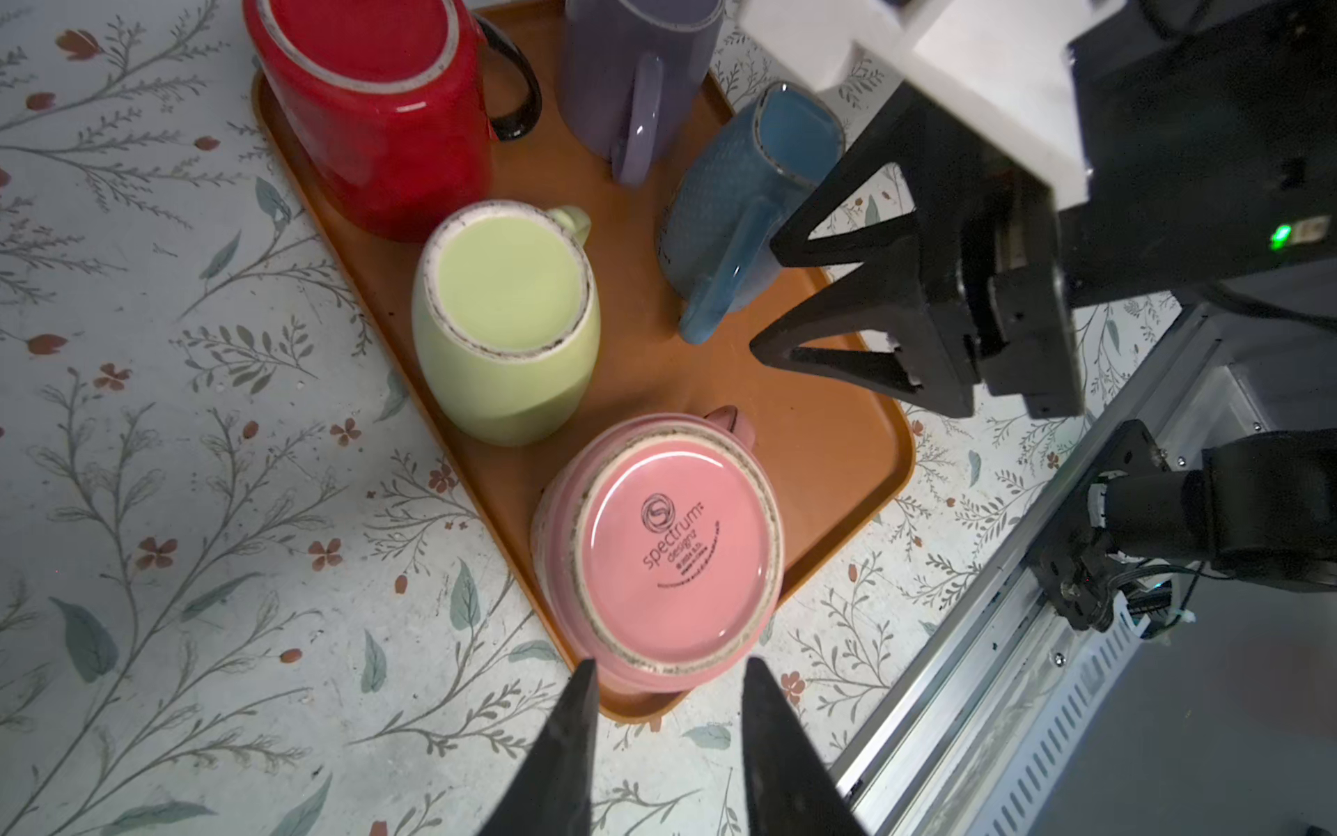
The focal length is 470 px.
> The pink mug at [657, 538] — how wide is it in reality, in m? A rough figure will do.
0.08 m.
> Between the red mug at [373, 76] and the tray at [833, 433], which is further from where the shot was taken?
The tray.
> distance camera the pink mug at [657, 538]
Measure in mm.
157 mm.
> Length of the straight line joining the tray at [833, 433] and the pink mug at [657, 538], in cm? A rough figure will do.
21 cm.
